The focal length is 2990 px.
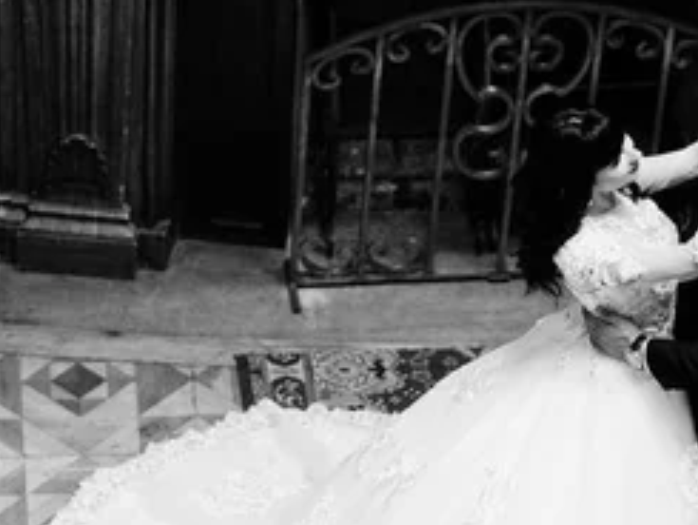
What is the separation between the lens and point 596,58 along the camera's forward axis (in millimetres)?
7135

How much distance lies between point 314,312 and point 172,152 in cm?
53

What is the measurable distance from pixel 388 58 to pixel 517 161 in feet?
1.47

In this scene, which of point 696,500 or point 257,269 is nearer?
point 696,500

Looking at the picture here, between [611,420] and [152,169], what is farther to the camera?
[152,169]

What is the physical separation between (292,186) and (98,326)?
60cm

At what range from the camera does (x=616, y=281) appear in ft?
18.0

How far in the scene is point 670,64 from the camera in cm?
729

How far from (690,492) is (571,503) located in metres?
0.24

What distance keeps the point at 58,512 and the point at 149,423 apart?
0.41m

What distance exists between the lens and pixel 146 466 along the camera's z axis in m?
6.65

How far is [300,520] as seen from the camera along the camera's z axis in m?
6.12

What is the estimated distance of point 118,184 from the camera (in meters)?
7.27

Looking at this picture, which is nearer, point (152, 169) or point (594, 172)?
point (594, 172)

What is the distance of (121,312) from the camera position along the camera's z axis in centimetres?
730

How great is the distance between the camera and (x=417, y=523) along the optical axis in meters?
5.70

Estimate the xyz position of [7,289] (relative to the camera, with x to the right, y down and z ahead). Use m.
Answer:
(-0.84, 0.07, 7.33)

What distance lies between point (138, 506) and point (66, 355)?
29.4 inches

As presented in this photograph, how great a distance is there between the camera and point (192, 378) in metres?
7.11

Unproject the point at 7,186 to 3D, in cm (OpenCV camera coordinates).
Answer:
(-84, -19, 732)

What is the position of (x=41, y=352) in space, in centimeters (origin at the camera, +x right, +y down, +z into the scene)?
(-74, 21, 714)
